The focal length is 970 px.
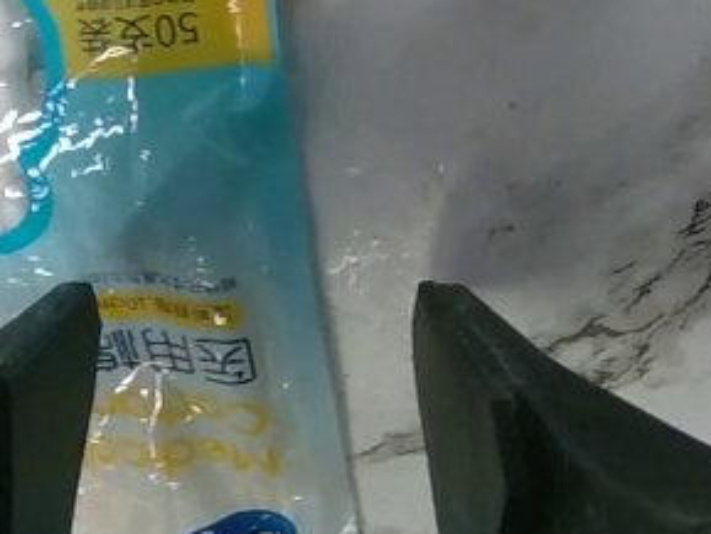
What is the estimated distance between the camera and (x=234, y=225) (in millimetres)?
155

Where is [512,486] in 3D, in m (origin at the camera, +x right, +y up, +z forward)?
(0.014, -0.020, 0.092)

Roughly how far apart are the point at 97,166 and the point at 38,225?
16 millimetres

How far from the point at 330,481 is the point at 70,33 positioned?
9.8 centimetres

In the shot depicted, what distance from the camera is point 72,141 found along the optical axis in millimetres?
147

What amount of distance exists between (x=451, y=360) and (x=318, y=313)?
4.8 centimetres

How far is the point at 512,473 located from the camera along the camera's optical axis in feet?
0.302

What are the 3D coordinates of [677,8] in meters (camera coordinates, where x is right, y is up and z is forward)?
(0.042, 0.034, 0.127)

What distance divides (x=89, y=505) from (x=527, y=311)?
0.097 metres

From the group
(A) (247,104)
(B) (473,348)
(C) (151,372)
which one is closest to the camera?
(B) (473,348)

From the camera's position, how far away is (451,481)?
0.406 ft

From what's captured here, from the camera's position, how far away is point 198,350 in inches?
6.65

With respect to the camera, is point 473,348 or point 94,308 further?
point 94,308

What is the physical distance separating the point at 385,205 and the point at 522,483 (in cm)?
7.1

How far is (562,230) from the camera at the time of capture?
14.8 centimetres

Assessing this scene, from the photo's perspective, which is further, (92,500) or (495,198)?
(92,500)

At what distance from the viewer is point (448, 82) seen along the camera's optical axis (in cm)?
14.0

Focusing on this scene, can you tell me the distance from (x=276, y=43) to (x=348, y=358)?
60 mm

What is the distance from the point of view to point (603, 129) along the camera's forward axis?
13.8cm

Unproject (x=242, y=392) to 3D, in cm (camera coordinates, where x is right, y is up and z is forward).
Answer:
(-2.0, -2.2, 17.5)

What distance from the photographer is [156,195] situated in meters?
0.152

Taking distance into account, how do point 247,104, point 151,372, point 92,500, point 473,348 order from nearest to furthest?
point 473,348 < point 247,104 < point 151,372 < point 92,500
